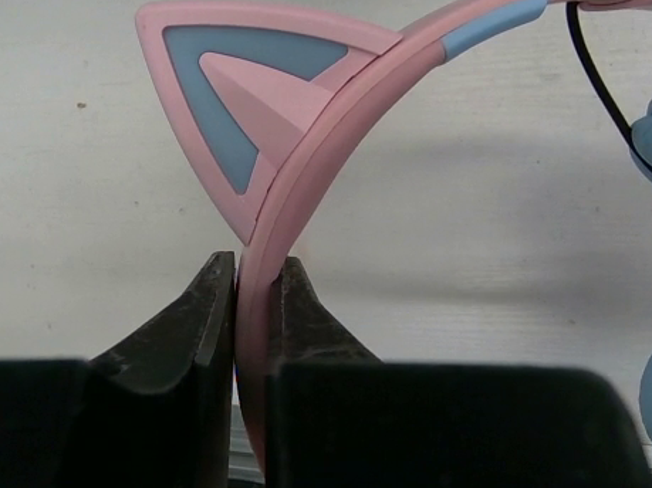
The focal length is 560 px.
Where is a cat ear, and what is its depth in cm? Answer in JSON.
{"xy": [247, 73], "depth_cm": 11.9}
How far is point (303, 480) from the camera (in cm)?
2.9
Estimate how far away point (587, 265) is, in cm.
31.5
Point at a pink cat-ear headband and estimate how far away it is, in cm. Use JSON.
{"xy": [272, 90], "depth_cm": 12.0}
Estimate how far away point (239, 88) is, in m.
0.120
